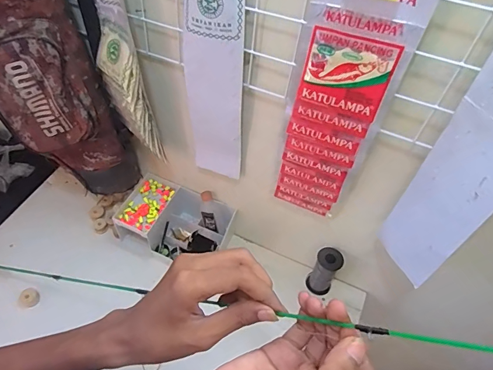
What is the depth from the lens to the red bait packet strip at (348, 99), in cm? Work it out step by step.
Opposite edges: (371, 16), (284, 202)
Actual size parallel to the image plane ~ 29.0 cm
Size in the image = sqrt((371 - 284)**2 + (202 - 16)**2) = 205 px
Focal length ~ 380 px
Distance from the camera = focal length * actual size / size in the image = 380 * 29.0 / 205 = 53.8 cm
